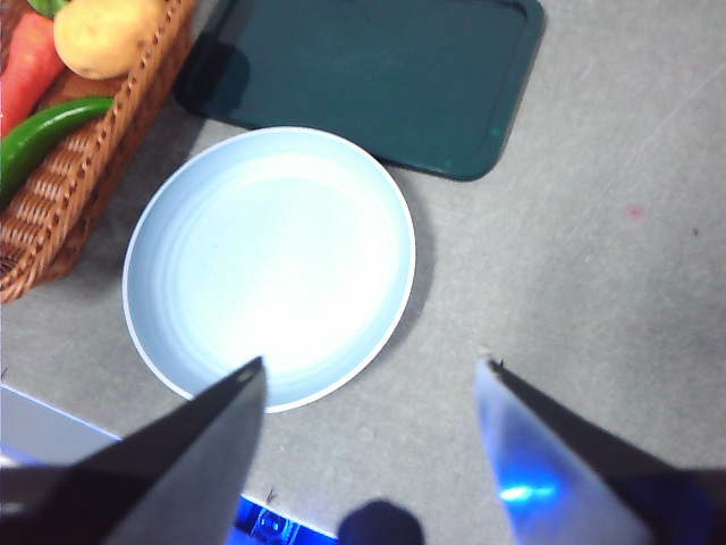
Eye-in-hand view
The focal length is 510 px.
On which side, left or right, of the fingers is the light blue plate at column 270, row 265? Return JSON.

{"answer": "left"}

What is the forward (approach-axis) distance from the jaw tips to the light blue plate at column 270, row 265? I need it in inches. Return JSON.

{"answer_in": 9.1}

